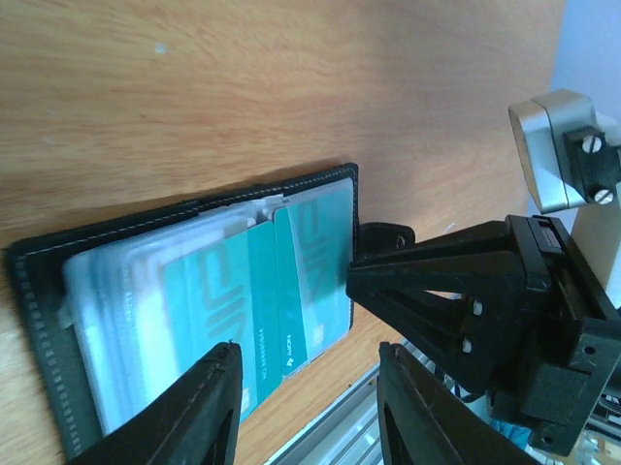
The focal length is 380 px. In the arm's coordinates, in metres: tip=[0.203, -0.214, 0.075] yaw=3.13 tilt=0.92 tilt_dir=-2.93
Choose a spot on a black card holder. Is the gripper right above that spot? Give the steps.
Black card holder: at (35, 259)
Where the gripper would land: (181, 300)
Offset right in the picture ~ -0.037 m
Offset up in the picture ~ 0.024 m
Picture right, in the arm's axes = (cos(yaw), sin(yaw)) = (cos(3.13), sin(3.13)) = (-1.000, 0.012)
Picture up, in the arm's axes = (-sin(yaw), cos(yaw)) = (-0.012, -1.000)
Move = offset right * picture right + offset up * picture up = -0.037 * (-1.000, 0.012) + 0.024 * (-0.012, -1.000) = (0.037, -0.024) m
Target = tip + move = (0.203, -0.214) + (0.037, -0.024) = (0.240, -0.238) m
Length of the move = sqrt(0.037**2 + (-0.024)**2) = 0.044 m
Lined up (within 0.02 m)? 0.044 >= 0.02, so no
